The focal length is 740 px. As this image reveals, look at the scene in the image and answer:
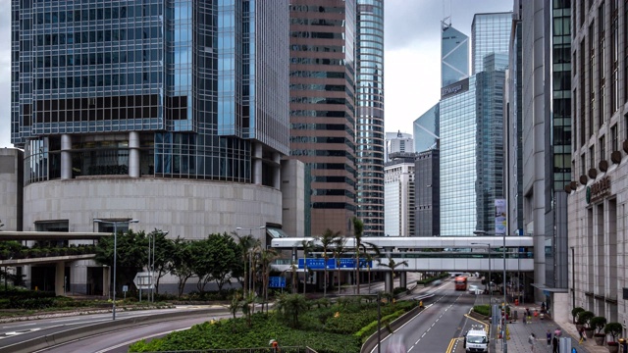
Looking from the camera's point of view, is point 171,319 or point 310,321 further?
point 171,319

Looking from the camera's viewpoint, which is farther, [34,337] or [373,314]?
[373,314]

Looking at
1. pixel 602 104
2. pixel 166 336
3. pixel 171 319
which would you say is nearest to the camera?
pixel 166 336

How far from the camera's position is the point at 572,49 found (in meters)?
78.7

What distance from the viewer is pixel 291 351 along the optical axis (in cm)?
4719

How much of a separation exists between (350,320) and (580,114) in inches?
1217

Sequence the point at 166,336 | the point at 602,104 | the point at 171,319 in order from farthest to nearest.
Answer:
the point at 171,319, the point at 602,104, the point at 166,336

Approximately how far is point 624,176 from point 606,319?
14.1 meters

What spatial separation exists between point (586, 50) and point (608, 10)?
11.6 meters

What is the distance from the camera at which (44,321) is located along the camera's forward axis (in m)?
68.9

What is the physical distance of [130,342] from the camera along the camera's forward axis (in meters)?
56.3

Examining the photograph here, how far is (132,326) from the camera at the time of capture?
67562 mm

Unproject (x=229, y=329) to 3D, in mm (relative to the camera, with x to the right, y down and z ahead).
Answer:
(-6608, 11955, 57344)

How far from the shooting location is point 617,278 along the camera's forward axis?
5525cm

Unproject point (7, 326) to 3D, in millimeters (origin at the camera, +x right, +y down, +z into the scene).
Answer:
(-26616, 12989, 63938)

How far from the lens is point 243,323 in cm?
6150

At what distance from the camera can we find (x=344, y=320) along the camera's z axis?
65375 millimetres

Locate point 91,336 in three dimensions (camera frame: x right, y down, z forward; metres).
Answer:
(-17.93, 12.95, 59.44)

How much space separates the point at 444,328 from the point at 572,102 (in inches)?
1092

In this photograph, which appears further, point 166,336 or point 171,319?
point 171,319

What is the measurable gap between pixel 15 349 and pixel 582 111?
180 ft

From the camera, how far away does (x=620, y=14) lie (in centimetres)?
5412

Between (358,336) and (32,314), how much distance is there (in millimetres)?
35388
